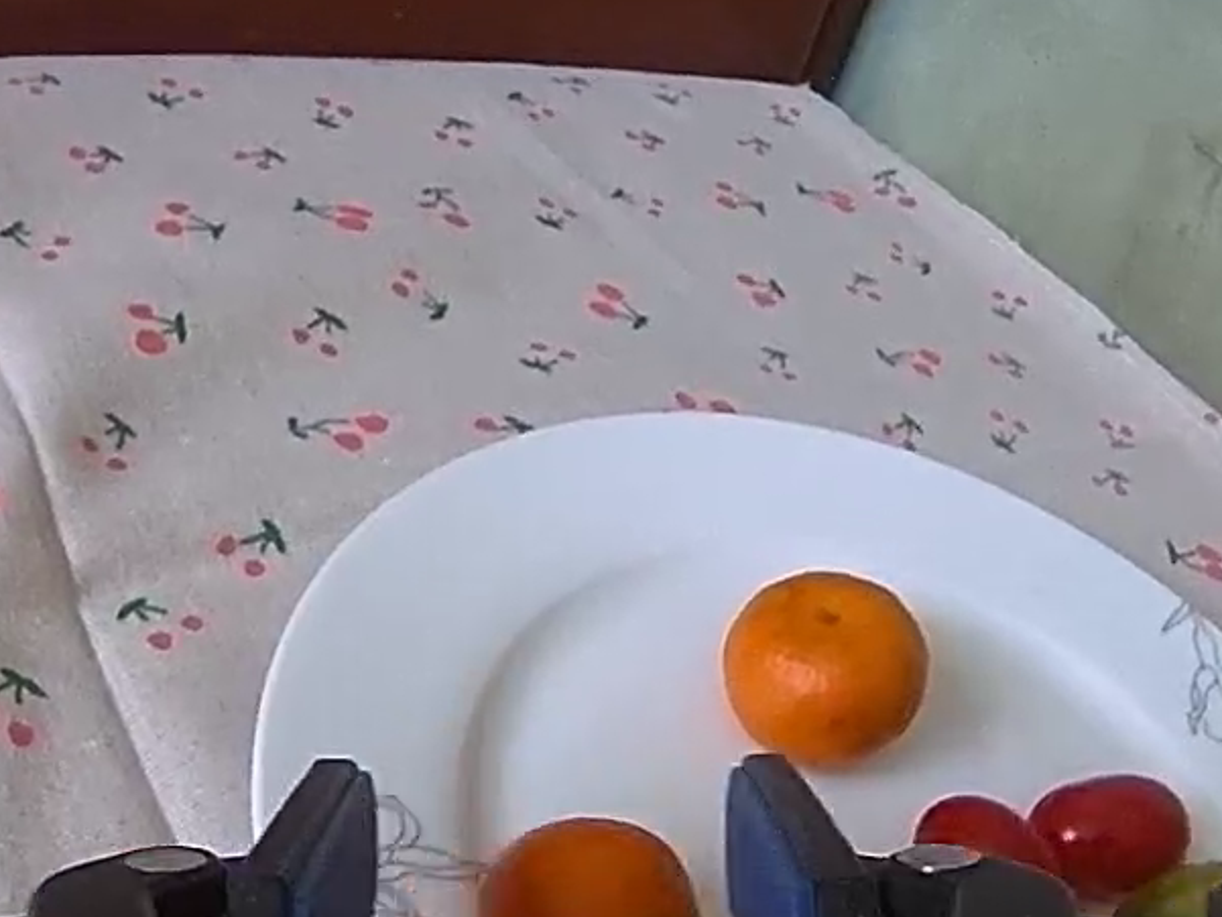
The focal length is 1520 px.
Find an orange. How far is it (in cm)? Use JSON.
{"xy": [822, 651], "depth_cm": 23.0}
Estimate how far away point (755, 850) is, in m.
0.129
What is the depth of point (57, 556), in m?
0.227
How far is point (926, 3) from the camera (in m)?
0.469
